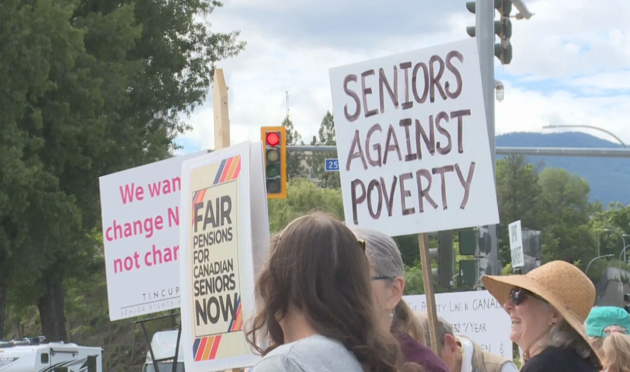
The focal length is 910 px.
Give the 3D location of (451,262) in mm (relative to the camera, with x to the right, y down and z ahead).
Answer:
(2117, 1184, 14188)

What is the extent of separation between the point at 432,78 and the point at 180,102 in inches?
862

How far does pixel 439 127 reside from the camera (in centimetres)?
454

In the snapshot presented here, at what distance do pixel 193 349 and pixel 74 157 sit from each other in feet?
60.4

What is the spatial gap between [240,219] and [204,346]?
23.6 inches

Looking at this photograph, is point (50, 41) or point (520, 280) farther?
point (50, 41)

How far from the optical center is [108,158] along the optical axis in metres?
22.9

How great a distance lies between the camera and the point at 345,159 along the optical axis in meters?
4.66

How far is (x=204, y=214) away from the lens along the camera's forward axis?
13.7 ft

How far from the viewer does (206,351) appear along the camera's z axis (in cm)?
406

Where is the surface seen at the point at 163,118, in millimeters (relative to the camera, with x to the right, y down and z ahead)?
(-4373, -1953, 26328)

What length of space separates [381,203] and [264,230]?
2.64ft

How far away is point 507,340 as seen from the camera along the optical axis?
344 inches

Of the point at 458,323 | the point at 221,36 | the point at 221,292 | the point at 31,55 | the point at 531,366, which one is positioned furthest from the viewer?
the point at 221,36

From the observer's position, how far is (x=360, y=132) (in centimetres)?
469

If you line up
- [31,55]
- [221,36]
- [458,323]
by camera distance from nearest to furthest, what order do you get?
1. [458,323]
2. [31,55]
3. [221,36]

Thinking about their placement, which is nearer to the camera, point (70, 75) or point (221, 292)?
point (221, 292)

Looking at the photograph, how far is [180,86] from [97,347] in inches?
417

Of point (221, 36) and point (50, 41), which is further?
point (221, 36)

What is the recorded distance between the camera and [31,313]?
134 ft

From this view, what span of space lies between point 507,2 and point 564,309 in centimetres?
835

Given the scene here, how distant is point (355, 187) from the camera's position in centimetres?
464

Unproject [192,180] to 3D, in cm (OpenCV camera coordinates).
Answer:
(-58, -3, 435)
